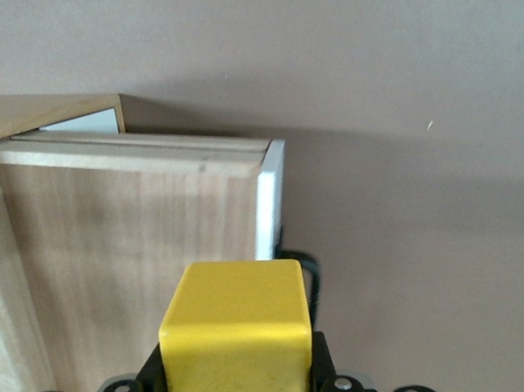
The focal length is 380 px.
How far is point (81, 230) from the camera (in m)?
0.316
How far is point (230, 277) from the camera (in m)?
0.151
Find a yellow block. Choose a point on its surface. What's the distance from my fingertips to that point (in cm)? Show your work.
Where the fingertips would meet: at (242, 349), depth ≈ 16.4 cm
Yellow block: at (236, 329), depth ≈ 12.1 cm
Ahead = object depth − fingertip depth = 12.1 − 16.4 = -4.3 cm
Right of the fingertips ≈ 0.1 cm
Down from the fingertips ≈ -2.2 cm
Straight-line distance = √(ahead² + right² + down²) = √((-4.3)² + 0.1² + (-2.2)²) = 4.8 cm
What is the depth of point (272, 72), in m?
0.360
